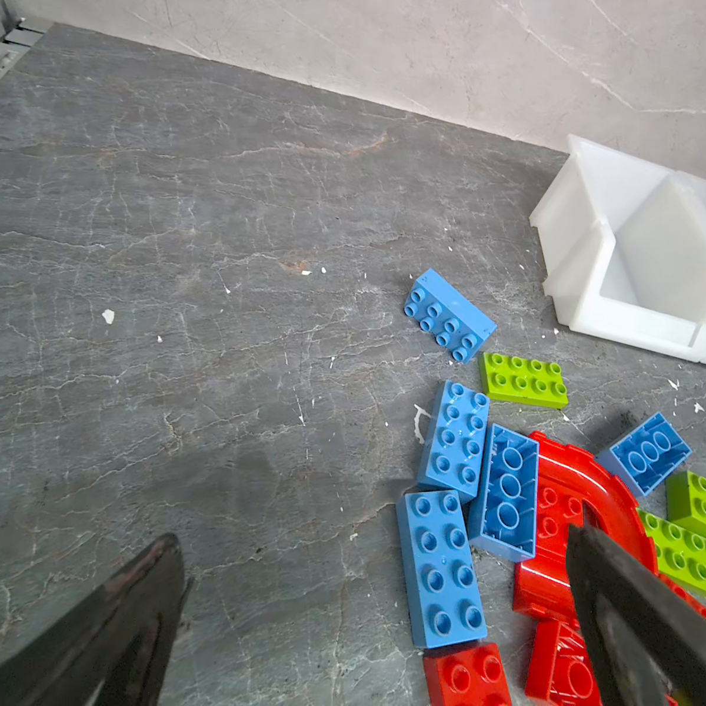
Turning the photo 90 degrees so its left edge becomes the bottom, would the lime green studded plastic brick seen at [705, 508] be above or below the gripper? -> above
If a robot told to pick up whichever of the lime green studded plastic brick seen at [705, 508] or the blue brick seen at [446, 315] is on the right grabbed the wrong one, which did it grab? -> the blue brick
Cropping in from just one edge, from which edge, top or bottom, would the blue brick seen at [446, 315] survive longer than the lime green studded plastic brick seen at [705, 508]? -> bottom
